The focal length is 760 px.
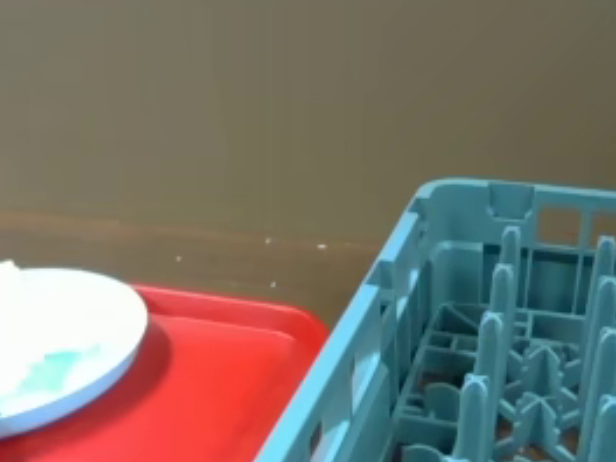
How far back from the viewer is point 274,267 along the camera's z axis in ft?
1.98

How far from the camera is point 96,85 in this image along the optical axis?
26.01 inches

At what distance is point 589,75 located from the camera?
1.801ft

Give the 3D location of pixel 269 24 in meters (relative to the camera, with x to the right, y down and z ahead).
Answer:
(-0.028, -0.159, 0.601)

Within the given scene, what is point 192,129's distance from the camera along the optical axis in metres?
0.65

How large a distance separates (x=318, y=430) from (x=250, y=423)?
0.13 metres

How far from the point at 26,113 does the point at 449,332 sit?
426mm

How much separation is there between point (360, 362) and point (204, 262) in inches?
12.14

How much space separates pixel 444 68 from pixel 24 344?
1.161 ft

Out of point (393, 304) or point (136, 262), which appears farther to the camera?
point (136, 262)

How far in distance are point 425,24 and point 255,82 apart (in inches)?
5.68

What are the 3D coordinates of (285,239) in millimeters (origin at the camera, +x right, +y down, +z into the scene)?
(-17, 8, 653)

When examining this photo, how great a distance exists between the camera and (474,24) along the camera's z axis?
558 millimetres

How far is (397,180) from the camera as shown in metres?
0.62

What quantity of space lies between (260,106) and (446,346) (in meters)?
0.27

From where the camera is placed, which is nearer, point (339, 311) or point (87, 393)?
point (87, 393)

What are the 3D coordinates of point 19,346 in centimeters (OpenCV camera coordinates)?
(-18.0, 7.4, 49.0)

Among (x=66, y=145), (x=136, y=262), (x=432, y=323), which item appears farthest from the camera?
(x=66, y=145)

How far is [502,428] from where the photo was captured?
0.39 metres

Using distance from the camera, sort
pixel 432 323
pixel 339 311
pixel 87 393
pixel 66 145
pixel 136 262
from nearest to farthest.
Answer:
pixel 87 393 < pixel 432 323 < pixel 339 311 < pixel 136 262 < pixel 66 145

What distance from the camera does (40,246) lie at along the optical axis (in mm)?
652

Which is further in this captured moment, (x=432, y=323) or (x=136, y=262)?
(x=136, y=262)

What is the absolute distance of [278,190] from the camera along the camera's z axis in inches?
25.65
